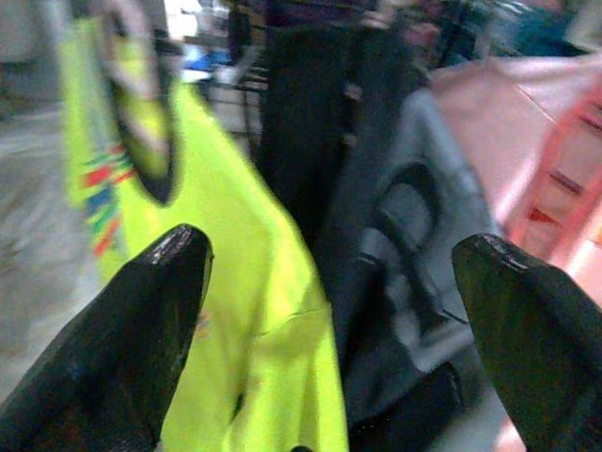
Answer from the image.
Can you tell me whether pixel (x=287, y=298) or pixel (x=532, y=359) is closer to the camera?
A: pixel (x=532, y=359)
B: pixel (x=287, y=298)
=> A
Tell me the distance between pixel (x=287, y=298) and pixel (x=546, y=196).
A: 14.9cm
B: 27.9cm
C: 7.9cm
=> B
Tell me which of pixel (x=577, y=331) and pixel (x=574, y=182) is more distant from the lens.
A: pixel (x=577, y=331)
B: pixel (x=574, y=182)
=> B
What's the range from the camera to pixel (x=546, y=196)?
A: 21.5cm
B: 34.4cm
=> B
